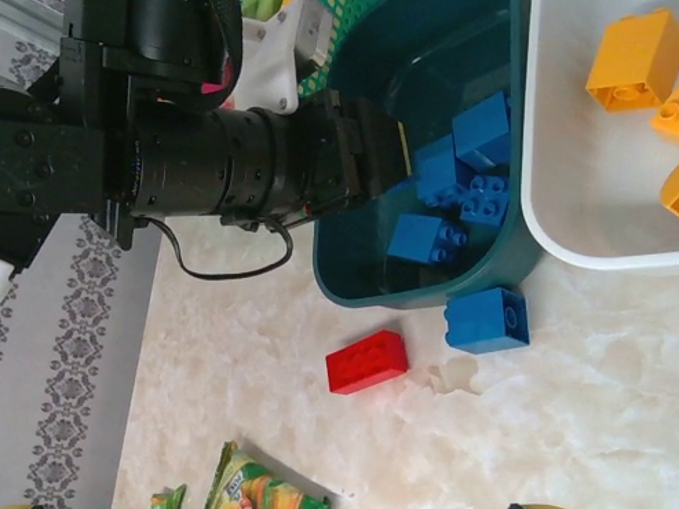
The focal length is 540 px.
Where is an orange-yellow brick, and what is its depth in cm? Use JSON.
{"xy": [638, 63], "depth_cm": 28.7}
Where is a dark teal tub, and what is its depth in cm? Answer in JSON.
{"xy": [427, 54], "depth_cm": 44.6}
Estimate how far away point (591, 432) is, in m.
0.302
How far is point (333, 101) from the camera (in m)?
0.291
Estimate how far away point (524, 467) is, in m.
0.327
